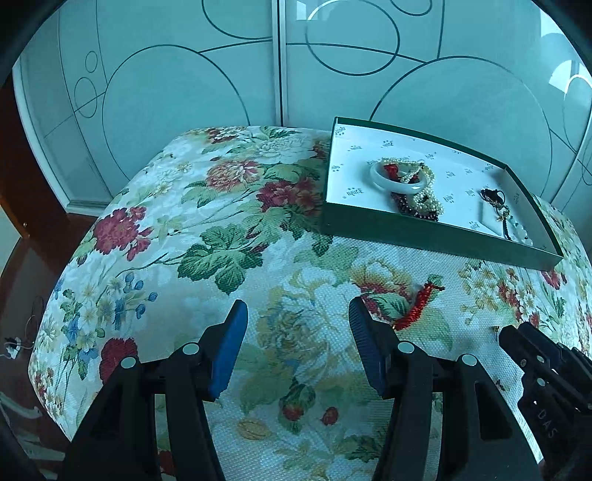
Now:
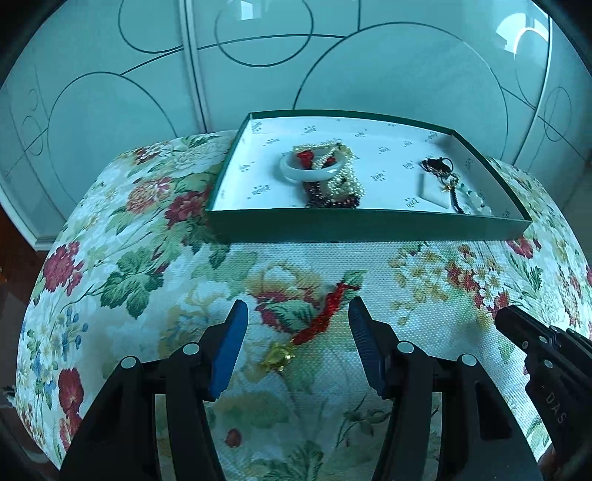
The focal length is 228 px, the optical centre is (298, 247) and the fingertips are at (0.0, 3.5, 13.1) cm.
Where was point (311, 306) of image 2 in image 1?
[405, 299]
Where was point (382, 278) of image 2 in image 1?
[454, 284]
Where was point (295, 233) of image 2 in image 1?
[390, 236]
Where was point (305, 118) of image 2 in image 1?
[384, 132]
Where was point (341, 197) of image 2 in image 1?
[425, 212]
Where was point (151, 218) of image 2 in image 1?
[240, 198]
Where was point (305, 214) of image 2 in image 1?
[402, 221]
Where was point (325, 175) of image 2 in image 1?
[411, 190]
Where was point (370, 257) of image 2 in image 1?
[446, 266]
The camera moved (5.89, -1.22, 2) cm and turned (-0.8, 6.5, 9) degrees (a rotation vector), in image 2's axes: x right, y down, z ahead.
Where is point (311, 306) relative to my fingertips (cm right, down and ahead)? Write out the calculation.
Same point in image 1: (405, 299)
Lens distortion: too large to triangulate
Depth by eye ≈ 14.3 cm
Right of the camera = (x - centre x) · depth / focal length = (311 - 298) · 14.3 / 228 = 0.8 cm
Down from the camera = (y - centre y) · depth / focal length = (306 - 247) · 14.3 / 228 = 3.7 cm
Offset = (right, down, depth) - fingertips = (0.8, 3.7, 14.3) - (0.0, 3.5, 13.1) = (0.8, 0.2, 1.2) cm
If I closed now, would that point be between the fingertips? maybe
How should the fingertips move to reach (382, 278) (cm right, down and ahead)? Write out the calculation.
Same point in image 1: (454, 284)
Lens distortion: too large to triangulate
Depth by eye ≈ 15.6 cm
Right of the camera ≈ 6.0 cm
Down from the camera ≈ 2.2 cm
Offset = (right, down, depth) - fingertips = (6.0, 2.2, 15.6) - (0.0, 3.5, 13.1) = (6.0, -1.3, 2.5) cm
If I closed now, would that point be between the fingertips? no
